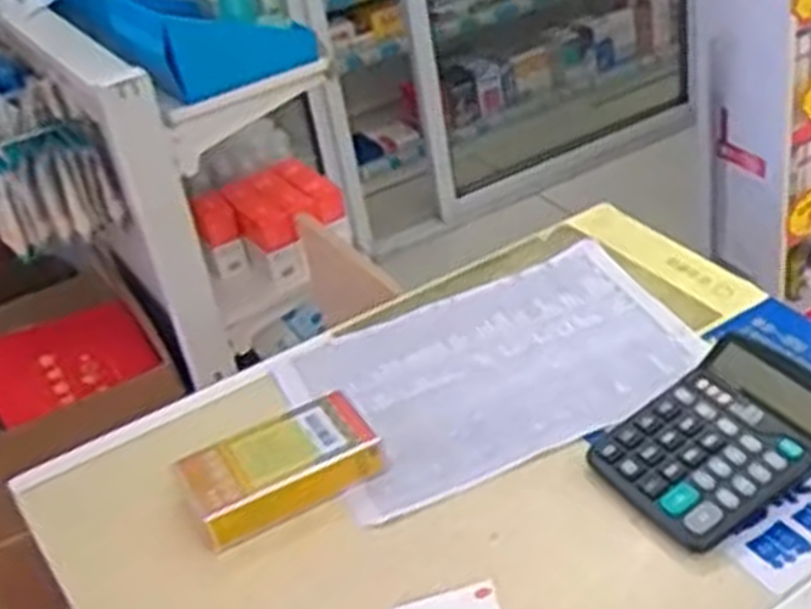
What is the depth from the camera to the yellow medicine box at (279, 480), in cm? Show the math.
Edges: (191, 509), (370, 428)
Real size across the view ~ 13.1 cm
Size in pixels = sqrt((370 - 191)**2 + (509 - 428)**2) = 196 px
Focal length ~ 1110 px
Depth = focal length * real size / size in pixels = 1110 * 13.1 / 196 = 74.2 cm
